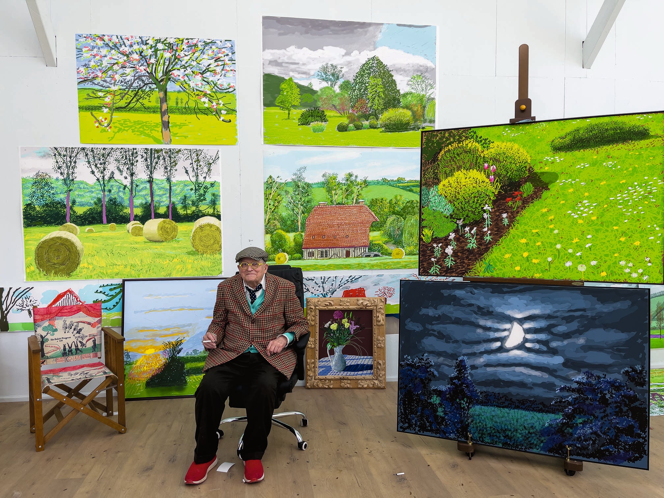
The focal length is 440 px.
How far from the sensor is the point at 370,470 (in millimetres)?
2480

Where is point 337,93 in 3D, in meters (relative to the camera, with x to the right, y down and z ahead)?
(0.05, -1.33, 3.78)

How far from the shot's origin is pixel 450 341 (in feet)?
8.49

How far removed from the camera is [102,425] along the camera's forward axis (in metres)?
3.08

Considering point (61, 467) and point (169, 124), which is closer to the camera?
point (61, 467)

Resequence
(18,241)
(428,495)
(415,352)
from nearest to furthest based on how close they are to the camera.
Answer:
(428,495) < (415,352) < (18,241)

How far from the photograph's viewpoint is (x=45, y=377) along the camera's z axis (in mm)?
2803

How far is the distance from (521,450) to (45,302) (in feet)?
11.7

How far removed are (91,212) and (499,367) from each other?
3217mm

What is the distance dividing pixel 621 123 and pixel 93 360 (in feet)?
12.0

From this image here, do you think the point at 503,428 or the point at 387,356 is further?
the point at 387,356

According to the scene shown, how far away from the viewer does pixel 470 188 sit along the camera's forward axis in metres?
2.58

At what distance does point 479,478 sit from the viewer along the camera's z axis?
2.39 meters

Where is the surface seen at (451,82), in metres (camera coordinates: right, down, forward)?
(1.05, -1.46, 3.89)

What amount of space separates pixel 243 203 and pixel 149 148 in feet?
2.84

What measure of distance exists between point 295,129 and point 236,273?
1.45 m

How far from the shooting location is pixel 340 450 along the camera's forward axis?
107 inches

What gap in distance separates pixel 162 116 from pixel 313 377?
249 cm

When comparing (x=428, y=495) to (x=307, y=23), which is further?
(x=307, y=23)

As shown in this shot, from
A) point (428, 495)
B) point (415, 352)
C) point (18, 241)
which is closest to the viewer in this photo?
point (428, 495)

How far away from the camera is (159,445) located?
2.78 meters

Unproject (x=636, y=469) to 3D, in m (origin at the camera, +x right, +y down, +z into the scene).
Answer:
(1.68, 1.21, 2.44)

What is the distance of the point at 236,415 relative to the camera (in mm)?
3273
